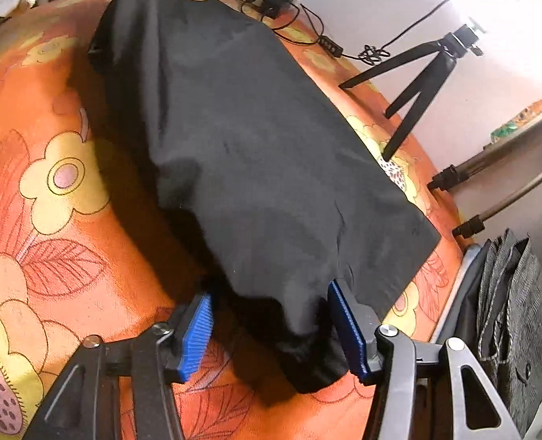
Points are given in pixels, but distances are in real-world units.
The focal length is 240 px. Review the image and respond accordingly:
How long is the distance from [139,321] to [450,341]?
0.439 ft

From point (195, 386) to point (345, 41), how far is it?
549 mm

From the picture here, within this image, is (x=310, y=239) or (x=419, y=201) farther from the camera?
(x=419, y=201)

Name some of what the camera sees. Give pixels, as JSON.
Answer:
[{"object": "small black tripod", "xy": [420, 80]}, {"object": "tablecloth", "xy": [33, 192]}, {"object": "pants", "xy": [254, 141]}]

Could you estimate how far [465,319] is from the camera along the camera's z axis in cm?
15.8

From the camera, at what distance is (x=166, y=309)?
108mm

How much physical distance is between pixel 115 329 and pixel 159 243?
0.052 meters

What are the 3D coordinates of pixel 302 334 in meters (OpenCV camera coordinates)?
(0.014, 0.051, 0.099)

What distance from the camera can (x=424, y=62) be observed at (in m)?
0.284

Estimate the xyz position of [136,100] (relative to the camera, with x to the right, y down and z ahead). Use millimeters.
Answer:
(-71, -63, 103)

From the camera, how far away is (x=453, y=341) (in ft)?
0.195

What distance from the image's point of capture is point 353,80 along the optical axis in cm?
27.9

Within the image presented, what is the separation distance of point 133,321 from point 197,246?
0.167 ft

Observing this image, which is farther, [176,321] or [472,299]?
[472,299]

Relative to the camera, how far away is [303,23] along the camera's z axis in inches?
15.75

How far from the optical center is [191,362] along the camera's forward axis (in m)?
0.068

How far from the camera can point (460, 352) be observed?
53 mm

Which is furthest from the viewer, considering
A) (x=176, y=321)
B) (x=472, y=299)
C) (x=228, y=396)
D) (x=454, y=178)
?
(x=454, y=178)
